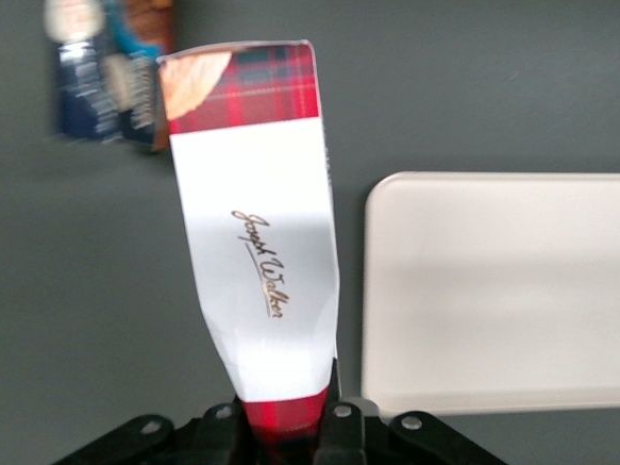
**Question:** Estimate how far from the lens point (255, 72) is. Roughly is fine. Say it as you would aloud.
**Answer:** eleven centimetres

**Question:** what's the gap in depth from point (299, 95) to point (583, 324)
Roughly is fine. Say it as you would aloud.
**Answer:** thirty-three centimetres

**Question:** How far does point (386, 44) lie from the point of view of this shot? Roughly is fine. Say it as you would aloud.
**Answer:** thirty-eight centimetres

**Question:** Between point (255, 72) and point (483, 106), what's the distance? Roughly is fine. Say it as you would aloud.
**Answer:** thirty-five centimetres

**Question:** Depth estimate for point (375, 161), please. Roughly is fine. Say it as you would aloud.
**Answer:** forty-one centimetres

